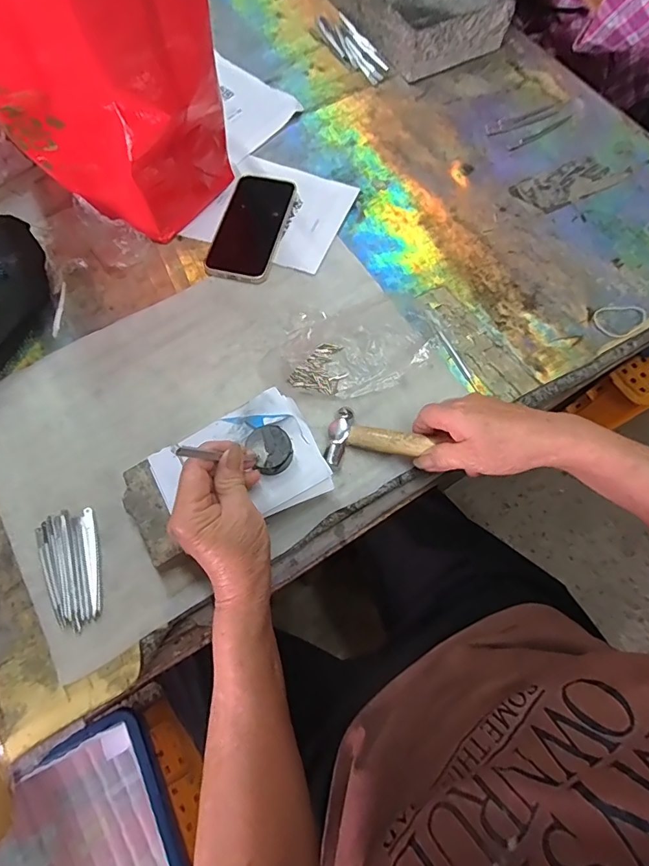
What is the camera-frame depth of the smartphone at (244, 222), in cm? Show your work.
Edges: (272, 178), (230, 279)
Actual size across the line of sight: about 12.8 cm
Size in pixels = sqrt((272 - 230)^2 + (279 - 178)^2) = 109 px
Focal length: about 460 px
Depth = focal length * actual size / size in pixels = 460 * 12.8 / 109 = 54.0 cm
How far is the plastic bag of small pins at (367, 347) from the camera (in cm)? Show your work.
Edges: (287, 376), (431, 327)
Actual size across the line of sight: about 16.0 cm
Size in pixels = sqrt((431 - 287)^2 + (376 - 327)^2) = 152 px
Depth = focal length * actual size / size in pixels = 460 * 16.0 / 152 = 48.4 cm
